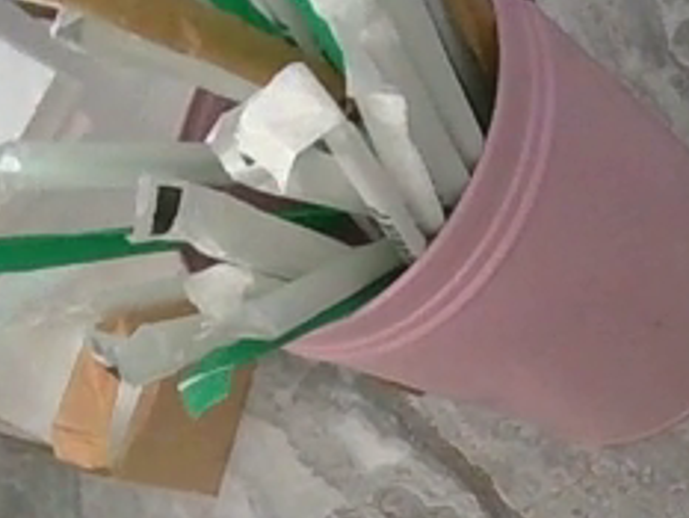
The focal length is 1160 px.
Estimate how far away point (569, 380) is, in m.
0.326
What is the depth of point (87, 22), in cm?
21.9
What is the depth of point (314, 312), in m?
0.239
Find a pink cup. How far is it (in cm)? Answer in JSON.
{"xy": [584, 297], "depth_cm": 29.5}
